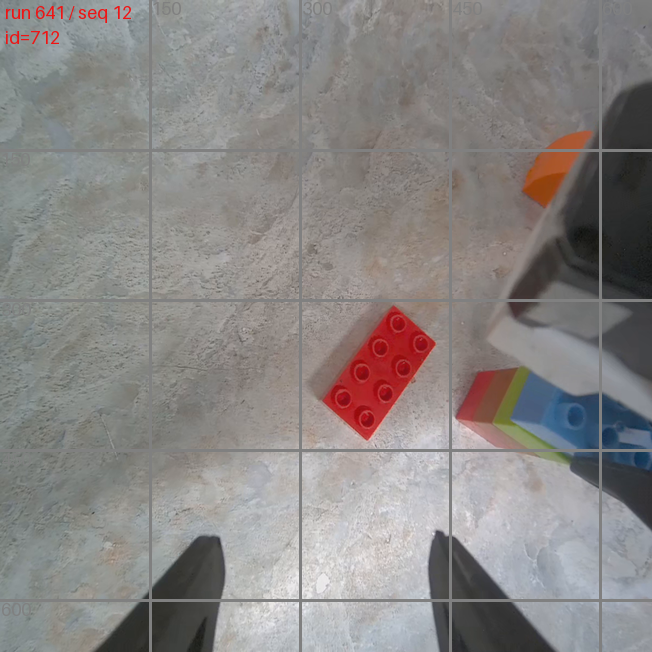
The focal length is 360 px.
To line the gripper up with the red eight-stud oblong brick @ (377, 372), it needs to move 2.6 cm right.
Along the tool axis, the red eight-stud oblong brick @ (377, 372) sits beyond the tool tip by 10.2 cm.
